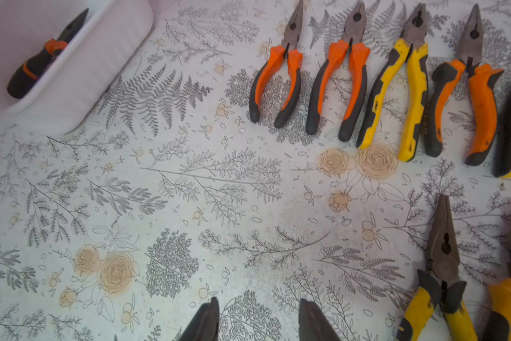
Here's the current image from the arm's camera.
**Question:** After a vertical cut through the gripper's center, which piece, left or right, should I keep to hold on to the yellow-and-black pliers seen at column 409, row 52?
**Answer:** right

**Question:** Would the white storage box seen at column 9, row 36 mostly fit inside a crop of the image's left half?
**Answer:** yes

